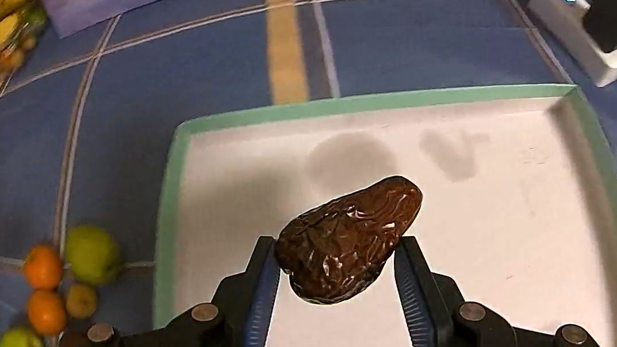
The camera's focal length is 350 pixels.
Input: Sorting items by how far they are from the camera, farthest first, does the wrinkled brown date come after the white power strip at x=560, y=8?
Output: yes
Input: Would the white power strip have to move rightward in the picture to reach its centre?
Output: no
Input: Suppose this picture is shown in an ordinary, unmirrored preview. Does the white power strip appear on the right or left side of the wrinkled brown date?
Output: right
Input: A curtain is lowered over the photo from its top edge. Which of the white power strip or the wrinkled brown date gets covered first?
Output: the white power strip
Input: A gripper starting at the camera moves straight at a fixed speed. Which of the white power strip or the wrinkled brown date takes more time to reach?
Output: the white power strip
